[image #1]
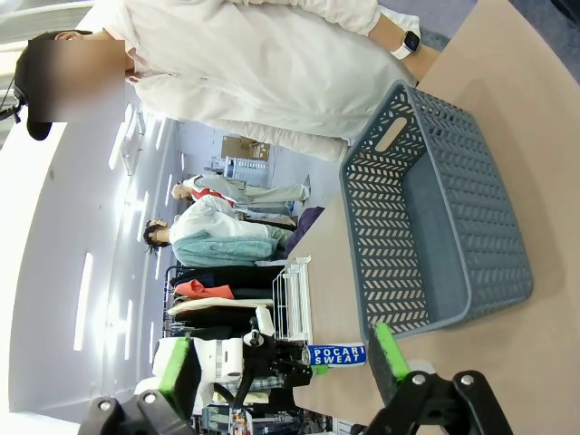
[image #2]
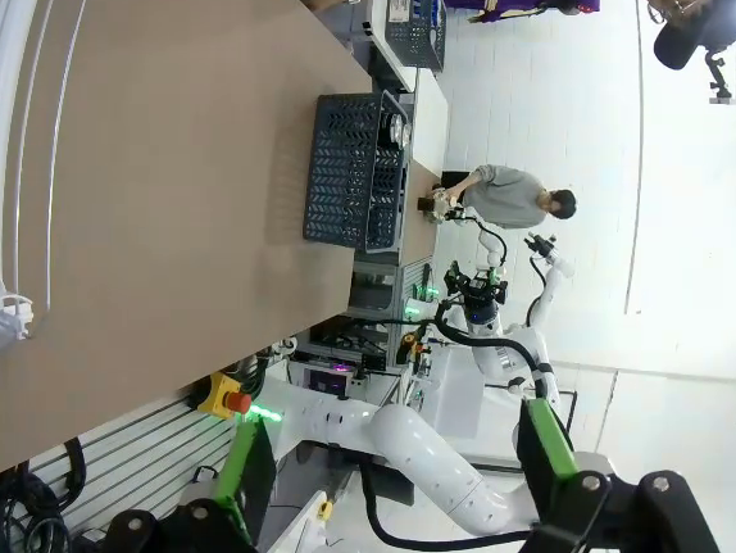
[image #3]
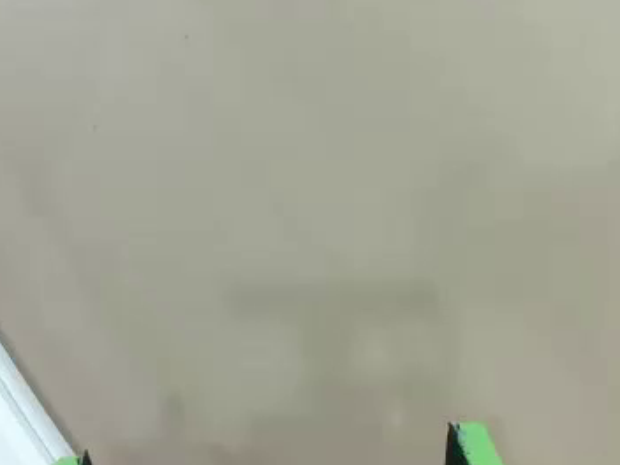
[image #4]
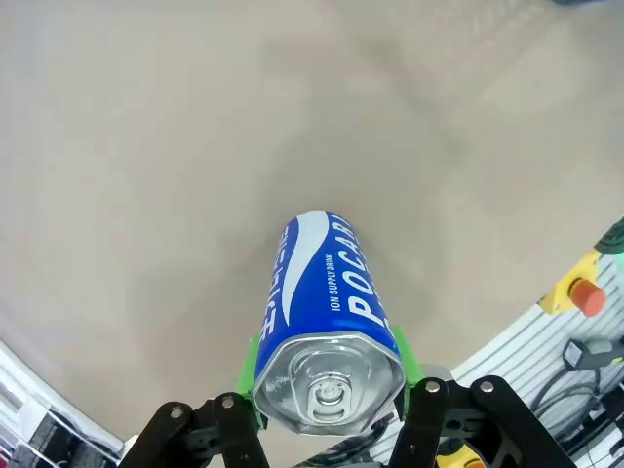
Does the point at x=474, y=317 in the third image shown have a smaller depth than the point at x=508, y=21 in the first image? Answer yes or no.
Yes.
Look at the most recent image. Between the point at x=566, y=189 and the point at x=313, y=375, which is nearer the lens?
The point at x=313, y=375.
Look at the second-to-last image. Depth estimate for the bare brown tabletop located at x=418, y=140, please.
25.7 centimetres.
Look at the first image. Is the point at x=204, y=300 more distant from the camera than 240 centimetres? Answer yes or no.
No.
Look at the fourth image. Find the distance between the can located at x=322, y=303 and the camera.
11.9 centimetres.
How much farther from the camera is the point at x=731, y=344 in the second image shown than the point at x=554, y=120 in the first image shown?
318.4 centimetres.
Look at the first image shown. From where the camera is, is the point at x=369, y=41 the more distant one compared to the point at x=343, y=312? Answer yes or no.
No.
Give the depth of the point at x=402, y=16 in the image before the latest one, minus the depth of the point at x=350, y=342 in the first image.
-44.9 centimetres.
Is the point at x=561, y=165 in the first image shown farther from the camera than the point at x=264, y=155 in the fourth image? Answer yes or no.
Yes.
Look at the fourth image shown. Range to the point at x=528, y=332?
44.9 centimetres.
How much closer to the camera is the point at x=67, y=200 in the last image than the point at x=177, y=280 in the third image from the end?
31.6 centimetres.
